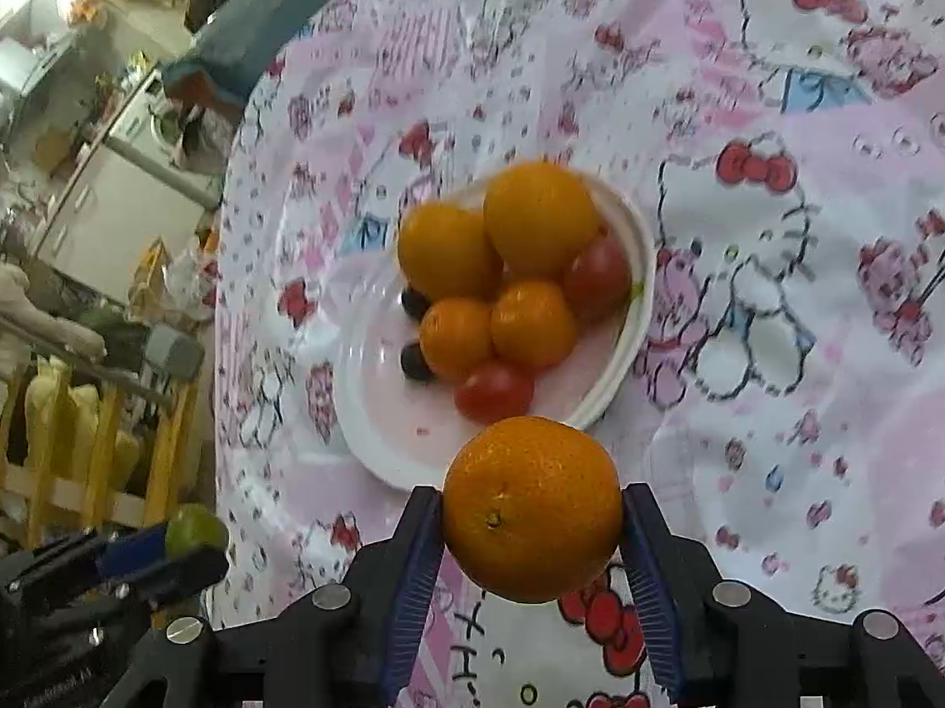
Question: In photo terms, if a rope tied to the pink cartoon-print cloth at pixel <901, 87> is pulled rightwards, does the pink cartoon-print cloth at pixel <901, 87> move toward the centre or away from the centre?
Answer: away from the centre

Question: Which side should I shove the pink cartoon-print cloth at pixel <901, 87> from, right or left, so it slides out of the frame across the closer side edge?
Answer: left

